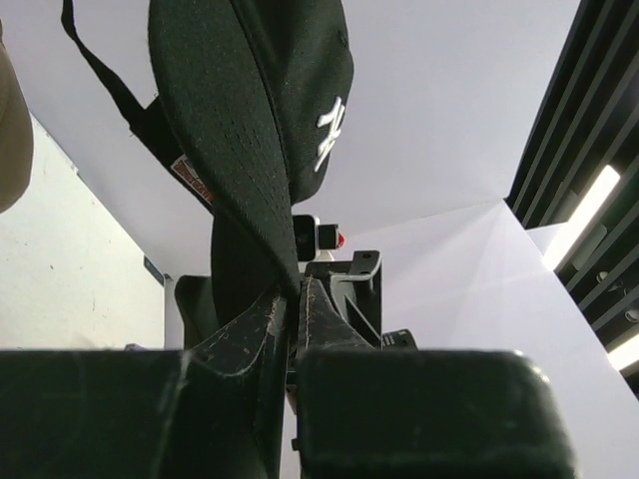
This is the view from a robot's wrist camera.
> Can you tell how far point (467, 208) is from the camera?
42.7 in
> What distance separates point (619, 310) from the camera?
90.5 in
> what is distance between point (137, 41) and point (619, 310)
109.8 in
> please estimate depth for point (397, 57)
27.9 in
> How far away does point (124, 139) sit from the point where this was shot?
28.6 in
> how far away is point (538, 39) from the camera in this shot
28.8 in
> Could you estimate how far point (137, 41) is from the camera?
23.6 in
> So how far away from us is point (604, 88) in this picture?
80.5 in
